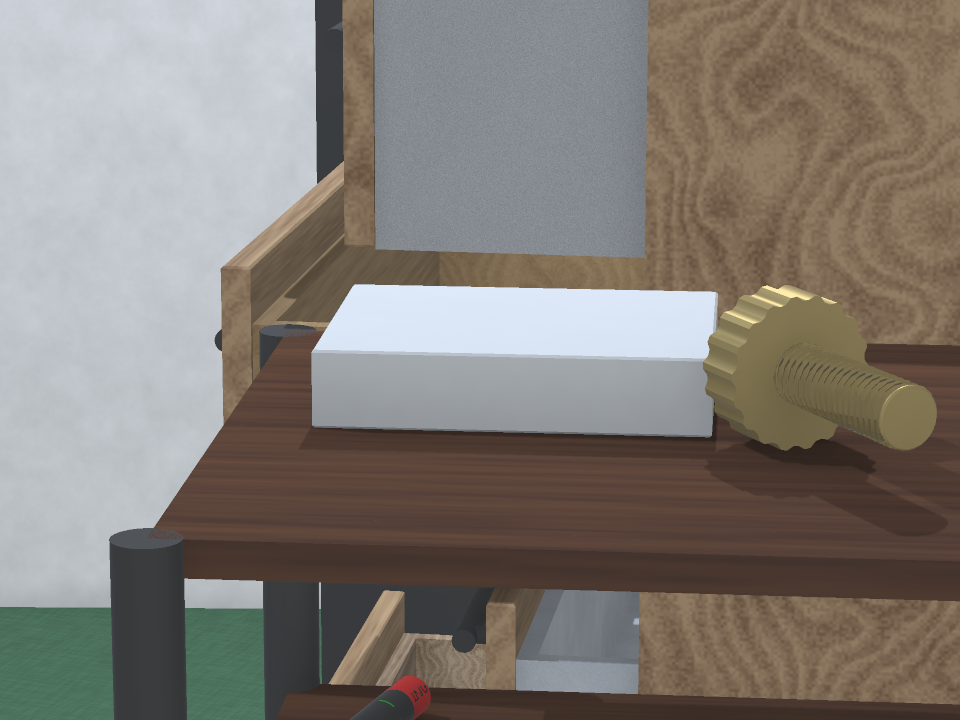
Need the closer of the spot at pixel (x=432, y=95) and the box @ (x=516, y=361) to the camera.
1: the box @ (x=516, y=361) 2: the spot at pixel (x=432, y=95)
1
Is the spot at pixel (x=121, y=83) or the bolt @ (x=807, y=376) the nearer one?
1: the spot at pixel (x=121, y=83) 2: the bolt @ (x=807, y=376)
2
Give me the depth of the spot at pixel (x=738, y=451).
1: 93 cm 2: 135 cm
1
